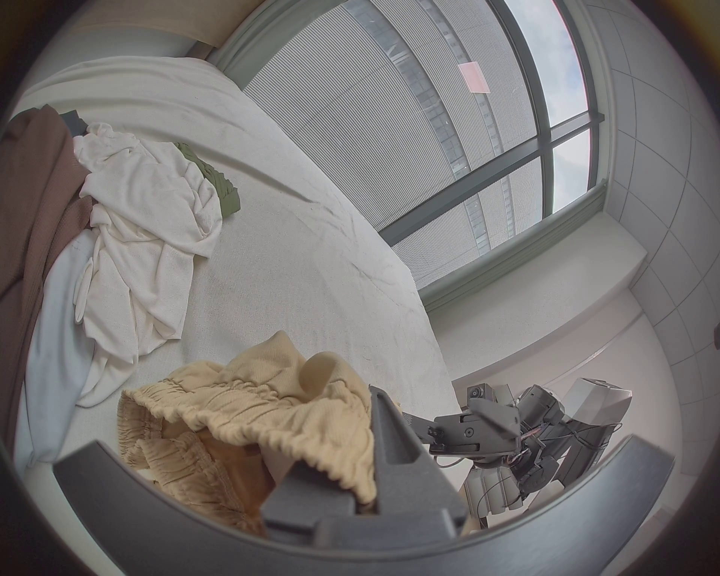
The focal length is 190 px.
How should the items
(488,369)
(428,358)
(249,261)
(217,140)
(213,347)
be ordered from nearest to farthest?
(213,347) → (249,261) → (217,140) → (428,358) → (488,369)

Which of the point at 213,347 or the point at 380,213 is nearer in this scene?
the point at 213,347

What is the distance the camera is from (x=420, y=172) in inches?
47.16

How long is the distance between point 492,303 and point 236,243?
84.54 inches

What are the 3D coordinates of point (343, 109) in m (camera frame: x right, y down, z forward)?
(-0.091, -0.996, 0.842)

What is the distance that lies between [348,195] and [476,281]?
144.8cm

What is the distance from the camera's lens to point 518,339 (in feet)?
4.932

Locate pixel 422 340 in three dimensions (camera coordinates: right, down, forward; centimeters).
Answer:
(29.8, 24.9, 88.5)

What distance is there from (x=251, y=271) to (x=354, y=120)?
113.1 centimetres

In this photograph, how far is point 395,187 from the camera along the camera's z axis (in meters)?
1.260

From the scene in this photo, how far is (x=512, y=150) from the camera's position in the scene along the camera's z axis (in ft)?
3.449

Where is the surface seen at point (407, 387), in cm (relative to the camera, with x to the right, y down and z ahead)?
(13.5, 28.2, 50.3)

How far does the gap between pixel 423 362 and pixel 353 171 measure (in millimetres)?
1153

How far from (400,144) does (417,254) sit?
88.4 centimetres

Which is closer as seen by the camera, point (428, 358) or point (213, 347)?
point (213, 347)

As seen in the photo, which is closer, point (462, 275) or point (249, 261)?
point (249, 261)

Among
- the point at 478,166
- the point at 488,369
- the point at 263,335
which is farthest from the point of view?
the point at 488,369

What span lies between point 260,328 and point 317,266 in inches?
8.90

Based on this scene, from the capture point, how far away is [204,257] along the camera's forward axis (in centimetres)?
19.9

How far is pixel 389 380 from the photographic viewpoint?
444 mm

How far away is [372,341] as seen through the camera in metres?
0.481

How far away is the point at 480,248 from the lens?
1692 mm

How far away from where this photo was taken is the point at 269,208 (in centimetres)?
38.3
